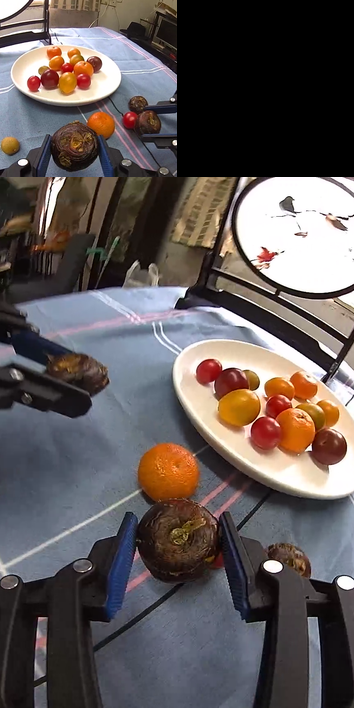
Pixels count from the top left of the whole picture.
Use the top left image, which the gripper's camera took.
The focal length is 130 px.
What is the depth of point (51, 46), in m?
0.361
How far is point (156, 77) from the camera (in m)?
0.363
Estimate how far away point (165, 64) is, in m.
0.847
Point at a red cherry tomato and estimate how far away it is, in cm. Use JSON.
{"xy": [129, 119], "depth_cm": 20.7}
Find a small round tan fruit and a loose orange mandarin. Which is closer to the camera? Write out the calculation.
Small round tan fruit: pixel (10, 145), depth ≈ 15.7 cm
Loose orange mandarin: pixel (101, 124), depth ≈ 18.2 cm
Depths: 15.7 < 18.2
Answer: small round tan fruit
